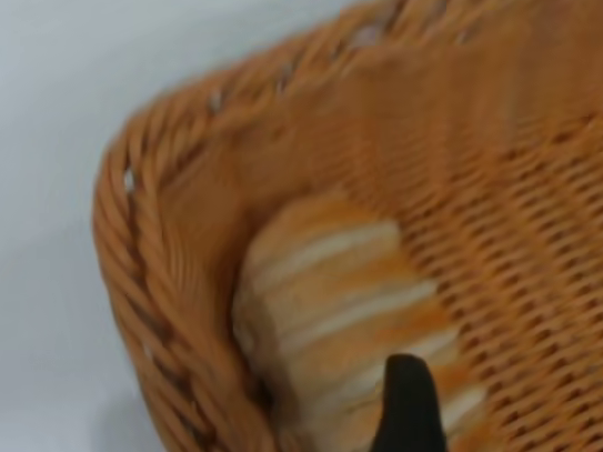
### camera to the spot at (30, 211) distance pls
22.6cm

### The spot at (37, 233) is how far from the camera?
22.4cm

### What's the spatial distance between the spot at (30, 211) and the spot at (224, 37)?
9.8cm

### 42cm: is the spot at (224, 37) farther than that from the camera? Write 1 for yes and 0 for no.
0

